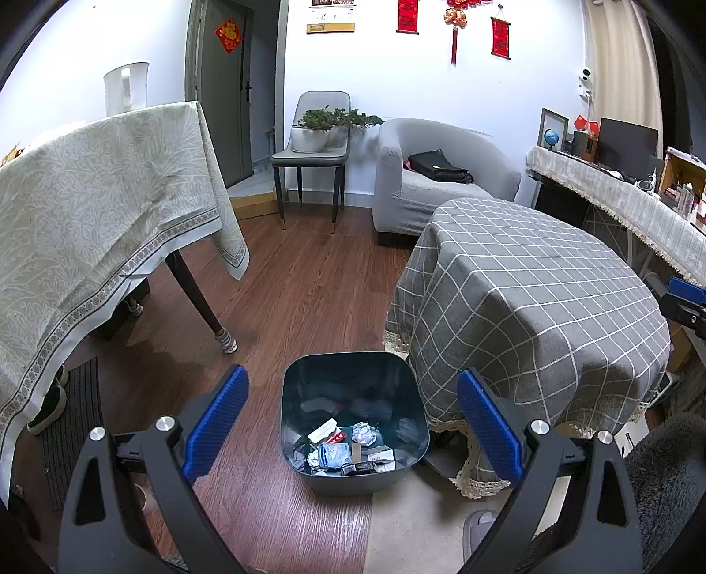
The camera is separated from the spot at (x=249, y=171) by 103.9 in.
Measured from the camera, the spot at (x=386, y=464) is 20.4 in away.
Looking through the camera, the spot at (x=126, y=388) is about 24.7 in away.
